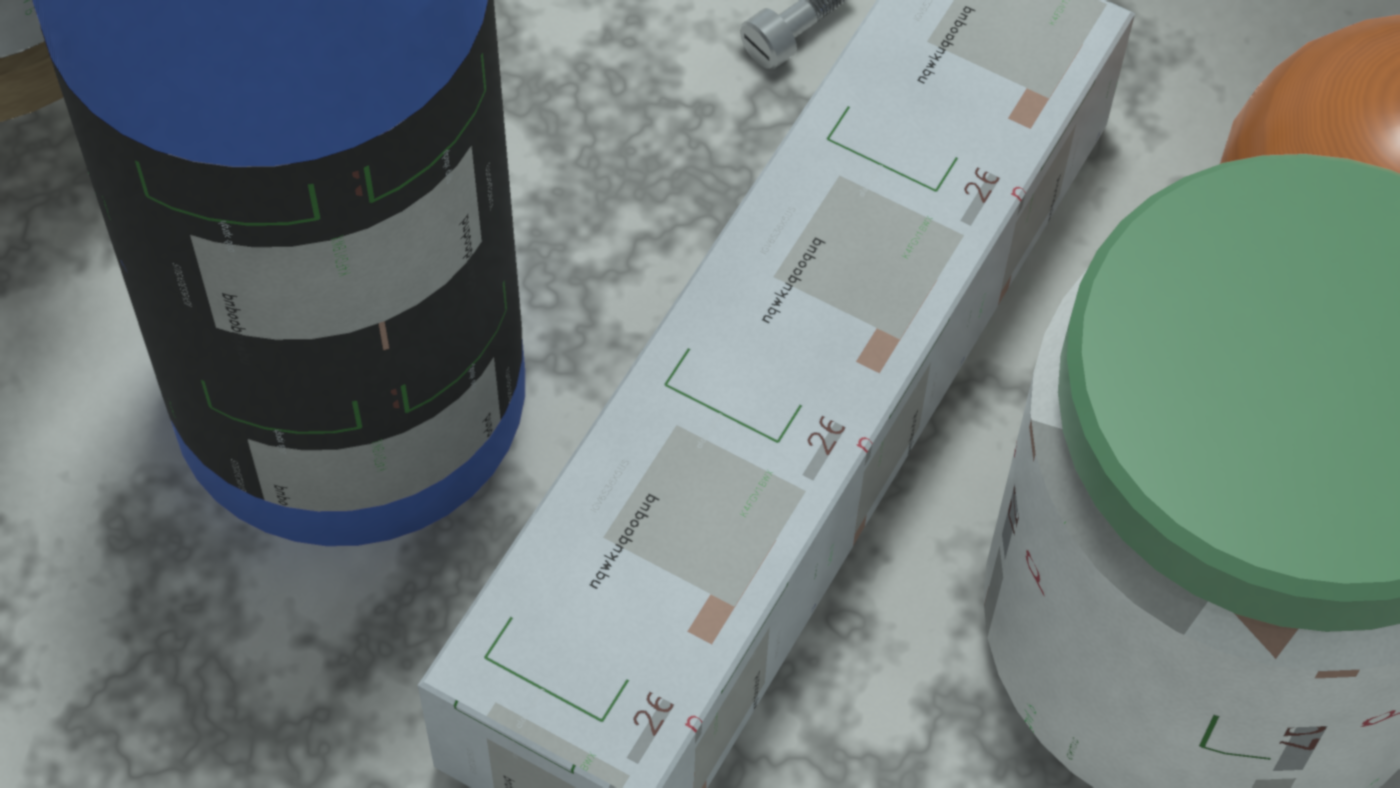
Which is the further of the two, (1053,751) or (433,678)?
(1053,751)

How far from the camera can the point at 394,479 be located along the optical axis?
19.39 inches

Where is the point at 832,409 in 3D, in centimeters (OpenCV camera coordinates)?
(2.3, 0.3, 48.2)

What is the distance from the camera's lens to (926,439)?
524mm

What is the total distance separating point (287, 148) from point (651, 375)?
0.11 meters

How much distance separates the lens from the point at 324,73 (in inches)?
15.09

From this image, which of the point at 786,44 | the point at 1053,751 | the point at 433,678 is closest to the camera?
the point at 433,678

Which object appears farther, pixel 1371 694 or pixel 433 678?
pixel 433 678

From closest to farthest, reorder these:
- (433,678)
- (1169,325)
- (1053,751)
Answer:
(1169,325), (433,678), (1053,751)

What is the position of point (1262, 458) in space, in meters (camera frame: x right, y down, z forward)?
(0.084, 0.010, 0.412)

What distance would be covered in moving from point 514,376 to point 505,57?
0.290ft

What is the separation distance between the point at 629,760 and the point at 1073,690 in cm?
7.6

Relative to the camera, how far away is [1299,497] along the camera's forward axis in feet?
1.34

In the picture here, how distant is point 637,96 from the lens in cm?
56.1

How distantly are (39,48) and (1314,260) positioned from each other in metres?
0.23

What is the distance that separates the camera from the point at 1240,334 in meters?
0.42

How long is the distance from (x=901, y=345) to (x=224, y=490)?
0.13 m

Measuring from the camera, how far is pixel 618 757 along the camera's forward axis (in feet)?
1.48

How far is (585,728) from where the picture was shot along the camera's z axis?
1.486ft

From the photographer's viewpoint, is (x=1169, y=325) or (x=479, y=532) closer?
(x=1169, y=325)

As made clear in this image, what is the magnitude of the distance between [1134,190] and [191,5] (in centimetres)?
23.7

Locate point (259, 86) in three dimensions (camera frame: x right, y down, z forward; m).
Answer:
(-0.061, -0.043, 0.382)

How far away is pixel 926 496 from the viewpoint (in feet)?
1.70
